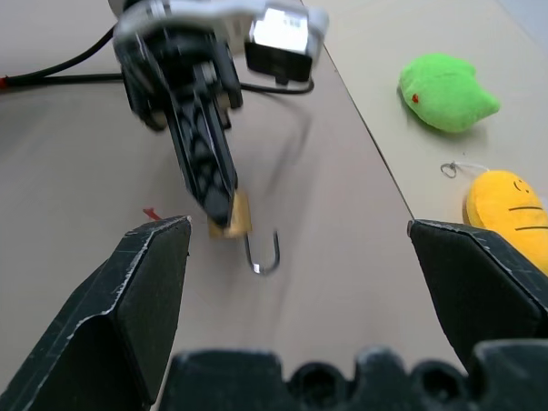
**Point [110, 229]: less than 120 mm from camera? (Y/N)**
N

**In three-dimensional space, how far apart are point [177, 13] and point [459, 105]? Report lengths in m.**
around 0.289 m

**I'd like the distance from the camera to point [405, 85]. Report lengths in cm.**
around 38.3 cm

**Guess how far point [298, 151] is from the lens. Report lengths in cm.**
around 32.5 cm

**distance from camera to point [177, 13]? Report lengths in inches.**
around 7.2 in

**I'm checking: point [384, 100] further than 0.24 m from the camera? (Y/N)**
Y

